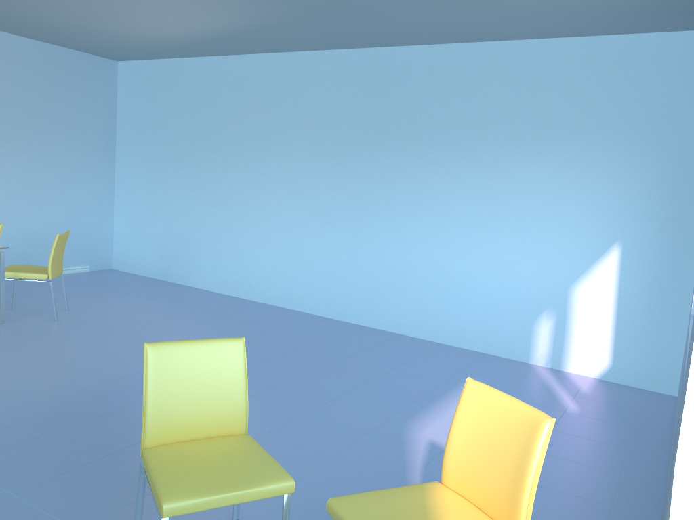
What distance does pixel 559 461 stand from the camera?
2.94 m

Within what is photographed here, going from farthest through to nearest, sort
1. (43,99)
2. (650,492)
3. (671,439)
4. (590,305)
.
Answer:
(43,99) > (590,305) > (671,439) > (650,492)

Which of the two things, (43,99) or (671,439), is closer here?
(671,439)

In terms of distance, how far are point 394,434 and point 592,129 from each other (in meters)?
2.80

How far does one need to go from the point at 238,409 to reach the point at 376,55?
13.5ft

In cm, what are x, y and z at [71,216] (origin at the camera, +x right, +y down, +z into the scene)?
(-315, -50, 687)

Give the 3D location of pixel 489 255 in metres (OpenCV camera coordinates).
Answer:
(1.14, -0.04, 4.78)

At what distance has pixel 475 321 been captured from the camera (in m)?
4.86

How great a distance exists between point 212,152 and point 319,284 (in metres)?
1.92

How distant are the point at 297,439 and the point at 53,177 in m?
5.06

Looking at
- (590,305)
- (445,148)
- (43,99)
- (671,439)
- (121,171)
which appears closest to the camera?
(671,439)

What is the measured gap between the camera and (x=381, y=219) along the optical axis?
5276mm

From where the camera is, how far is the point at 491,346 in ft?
15.7

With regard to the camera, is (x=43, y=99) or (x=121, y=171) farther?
(x=121, y=171)

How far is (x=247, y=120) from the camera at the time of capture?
20.0 feet

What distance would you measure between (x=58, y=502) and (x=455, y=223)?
3.55 meters

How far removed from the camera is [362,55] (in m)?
5.48

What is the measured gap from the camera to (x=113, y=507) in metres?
2.25

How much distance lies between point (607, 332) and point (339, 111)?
299cm

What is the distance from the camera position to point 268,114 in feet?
19.6

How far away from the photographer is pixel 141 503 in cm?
201

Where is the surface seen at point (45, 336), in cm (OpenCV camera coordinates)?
(-220, 56, 438)

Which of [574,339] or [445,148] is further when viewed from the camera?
[445,148]
